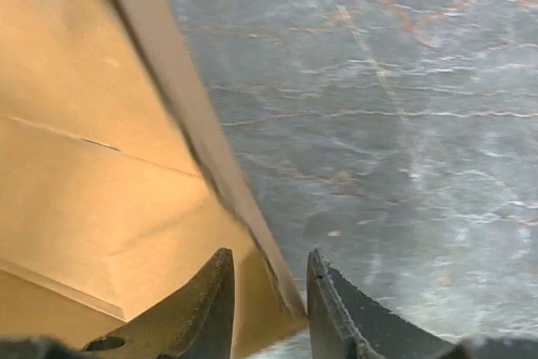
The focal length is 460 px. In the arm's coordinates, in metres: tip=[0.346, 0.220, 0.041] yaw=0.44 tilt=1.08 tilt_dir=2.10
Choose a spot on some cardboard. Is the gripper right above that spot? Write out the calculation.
Cardboard: pixel (55, 175)
Spot straight below the gripper: (284, 262)
Gap right in the picture: about -0.100 m
Gap up in the picture: about 0.038 m
Picture right, in the arm's axes = (cos(yaw), sin(yaw)) = (cos(0.44), sin(0.44)) = (0.905, 0.426)
Picture up, in the arm's axes = (-sin(yaw), cos(yaw)) = (-0.426, 0.905)
Move = gap right * picture right + gap up * picture up = -0.100 * (0.905, 0.426) + 0.038 * (-0.426, 0.905) = (-0.107, -0.008) m
Target = tip + move = (0.346, 0.220) + (-0.107, -0.008) = (0.239, 0.212) m
Distance to move = sqrt((-0.107)^2 + (-0.008)^2) = 0.107 m
Lined up (within 0.02 m)? 0.107 >= 0.02, so no
